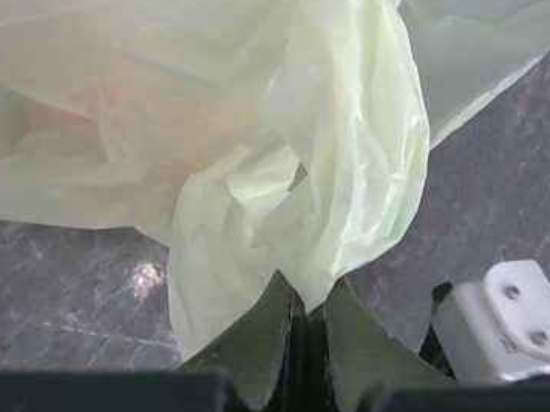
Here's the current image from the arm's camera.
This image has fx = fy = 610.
Please verify whether the lens is less than 5.8 inches from point (x=76, y=239). True or false? Answer: False.
Please tell me the depth of point (x=397, y=155) as seen from the camera. Answer in inches. Use a full sentence. Answer: Point (x=397, y=155) is at a depth of 4.8 inches.
Find the distance between point (x=394, y=250) and the camera. Answer in inches. Use a full sentence. Answer: The camera's distance to point (x=394, y=250) comes out to 18.0 inches.
